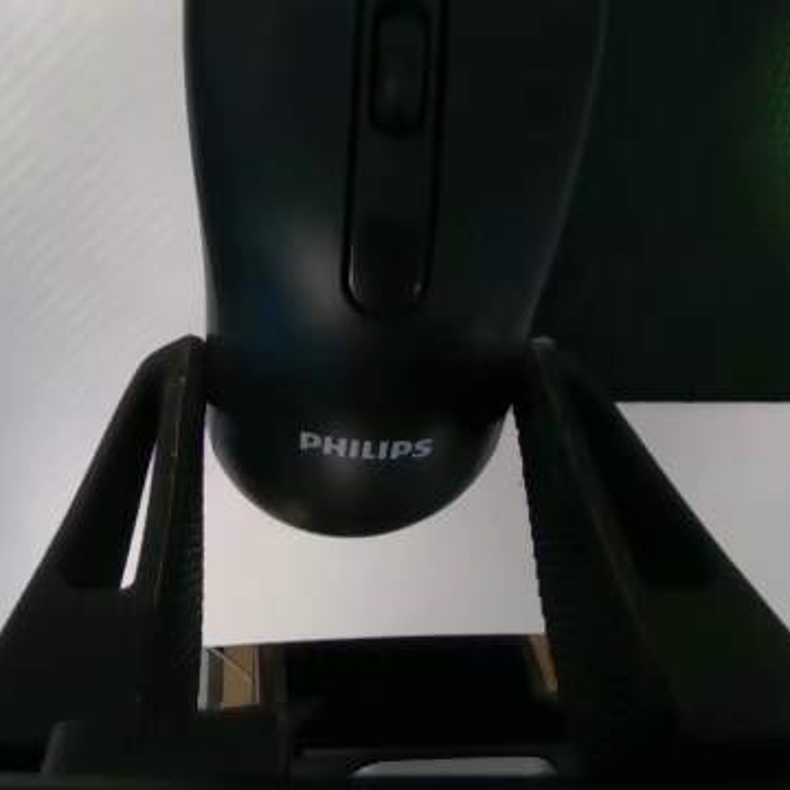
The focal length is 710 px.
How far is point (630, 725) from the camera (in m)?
0.073
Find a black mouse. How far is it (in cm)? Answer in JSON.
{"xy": [391, 110], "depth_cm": 9.1}
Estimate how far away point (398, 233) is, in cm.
9.6
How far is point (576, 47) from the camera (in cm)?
9.2
